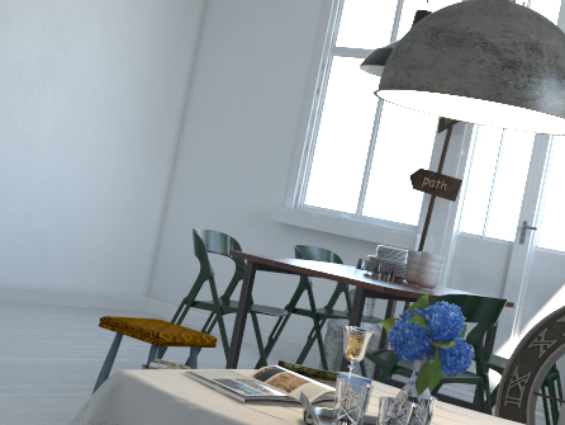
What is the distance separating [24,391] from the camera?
6.00m

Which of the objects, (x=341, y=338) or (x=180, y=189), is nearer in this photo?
(x=341, y=338)

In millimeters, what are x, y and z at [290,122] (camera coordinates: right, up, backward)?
(73, 791, -9859)

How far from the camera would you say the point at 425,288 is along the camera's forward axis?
6.51m

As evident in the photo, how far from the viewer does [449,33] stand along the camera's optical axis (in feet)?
9.40

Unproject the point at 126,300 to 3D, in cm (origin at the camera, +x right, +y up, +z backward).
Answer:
(-145, -81, -1045)

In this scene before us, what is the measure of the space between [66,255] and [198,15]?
103 inches

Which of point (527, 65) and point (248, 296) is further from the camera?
point (248, 296)

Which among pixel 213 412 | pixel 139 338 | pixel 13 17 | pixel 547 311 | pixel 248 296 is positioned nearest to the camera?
pixel 213 412

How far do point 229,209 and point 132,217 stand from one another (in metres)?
0.94

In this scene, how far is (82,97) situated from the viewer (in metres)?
9.70

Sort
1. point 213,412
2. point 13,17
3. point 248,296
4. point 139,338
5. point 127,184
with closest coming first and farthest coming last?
point 213,412 → point 139,338 → point 248,296 → point 13,17 → point 127,184

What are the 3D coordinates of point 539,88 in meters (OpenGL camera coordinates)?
(0.64, 0.31, -2.79)

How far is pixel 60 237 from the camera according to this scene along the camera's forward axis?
32.0 ft

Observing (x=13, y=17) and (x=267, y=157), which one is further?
(x=267, y=157)

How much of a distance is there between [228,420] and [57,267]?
23.9 ft

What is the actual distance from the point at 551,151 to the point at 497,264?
943mm

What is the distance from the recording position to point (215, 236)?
727 centimetres

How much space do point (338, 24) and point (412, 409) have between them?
7.42 meters

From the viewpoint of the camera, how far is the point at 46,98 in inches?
370

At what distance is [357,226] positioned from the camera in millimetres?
9096

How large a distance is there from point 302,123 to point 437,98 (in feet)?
21.1

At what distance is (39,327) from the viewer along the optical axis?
8.32 m
